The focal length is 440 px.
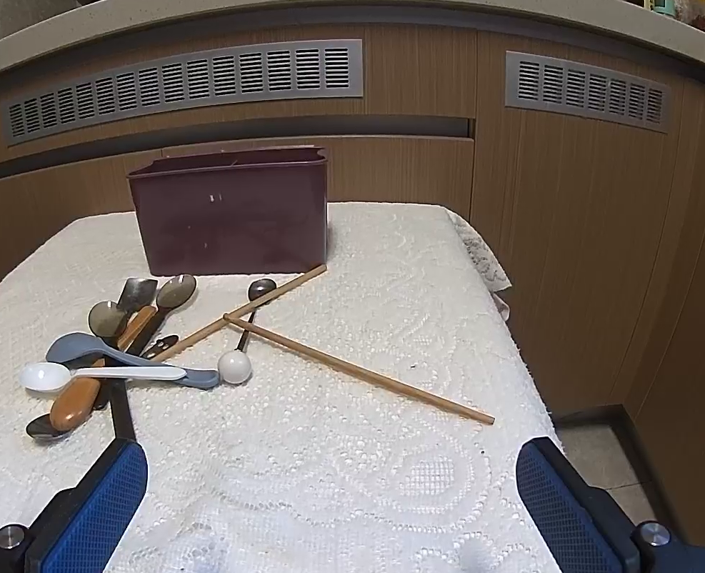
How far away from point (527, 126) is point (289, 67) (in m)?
0.329

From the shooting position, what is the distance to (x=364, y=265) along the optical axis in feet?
1.380

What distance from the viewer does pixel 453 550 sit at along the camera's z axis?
0.166 meters

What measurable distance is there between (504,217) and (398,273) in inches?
11.34

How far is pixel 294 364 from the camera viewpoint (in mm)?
289

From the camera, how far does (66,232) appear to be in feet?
1.754

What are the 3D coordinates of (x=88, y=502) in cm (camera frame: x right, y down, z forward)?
(-5.5, 4.5, 7.2)

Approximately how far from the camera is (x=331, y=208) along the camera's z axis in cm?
57.3

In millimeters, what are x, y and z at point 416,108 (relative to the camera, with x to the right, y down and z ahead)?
(86, -235, 545)

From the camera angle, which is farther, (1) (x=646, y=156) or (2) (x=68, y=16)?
(1) (x=646, y=156)

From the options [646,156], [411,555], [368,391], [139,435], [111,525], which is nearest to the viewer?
[111,525]

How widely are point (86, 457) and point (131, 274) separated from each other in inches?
9.69

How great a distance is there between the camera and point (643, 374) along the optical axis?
723mm

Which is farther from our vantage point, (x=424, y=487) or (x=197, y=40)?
(x=197, y=40)

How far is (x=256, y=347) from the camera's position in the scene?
0.305 metres

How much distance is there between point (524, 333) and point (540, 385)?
13.4 cm

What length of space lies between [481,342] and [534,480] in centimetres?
21.8

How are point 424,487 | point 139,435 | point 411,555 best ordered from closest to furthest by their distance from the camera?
point 411,555, point 424,487, point 139,435

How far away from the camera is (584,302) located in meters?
0.674

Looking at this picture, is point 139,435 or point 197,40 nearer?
point 139,435

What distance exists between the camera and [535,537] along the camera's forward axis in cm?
16.7

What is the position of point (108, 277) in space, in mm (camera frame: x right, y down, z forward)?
(-251, -12, 405)

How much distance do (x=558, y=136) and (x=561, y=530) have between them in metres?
0.598
